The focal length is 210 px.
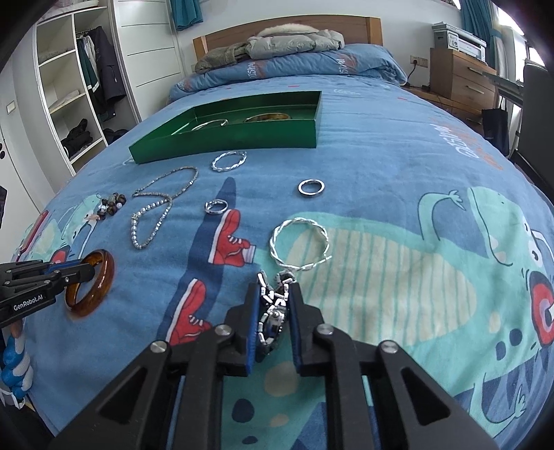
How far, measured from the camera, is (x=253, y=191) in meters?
0.178

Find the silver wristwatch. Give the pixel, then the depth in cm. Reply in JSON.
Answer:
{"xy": [273, 311], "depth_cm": 10.3}

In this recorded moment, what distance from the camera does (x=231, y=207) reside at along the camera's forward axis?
0.551ft

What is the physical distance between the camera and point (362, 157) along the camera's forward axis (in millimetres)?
198

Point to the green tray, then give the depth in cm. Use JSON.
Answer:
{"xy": [225, 142], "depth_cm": 24.1}

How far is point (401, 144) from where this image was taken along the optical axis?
216 mm

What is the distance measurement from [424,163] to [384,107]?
0.281m

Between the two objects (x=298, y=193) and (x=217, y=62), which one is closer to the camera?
(x=298, y=193)

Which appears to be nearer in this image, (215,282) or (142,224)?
(215,282)

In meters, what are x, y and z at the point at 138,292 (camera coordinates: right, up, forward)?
(-0.100, -0.044, 0.128)

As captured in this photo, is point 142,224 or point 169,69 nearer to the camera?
point 142,224

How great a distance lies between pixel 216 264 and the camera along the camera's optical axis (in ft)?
0.448

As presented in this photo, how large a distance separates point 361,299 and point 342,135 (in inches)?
8.48

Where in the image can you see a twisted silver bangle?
(299, 244)

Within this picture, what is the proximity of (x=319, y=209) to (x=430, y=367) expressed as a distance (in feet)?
0.424

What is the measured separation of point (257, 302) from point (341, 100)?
492 millimetres

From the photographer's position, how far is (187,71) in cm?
147.9

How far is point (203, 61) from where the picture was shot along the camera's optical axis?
1000mm

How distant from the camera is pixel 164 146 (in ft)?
0.850

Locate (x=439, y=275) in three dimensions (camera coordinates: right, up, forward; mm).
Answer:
(103, -26, 101)
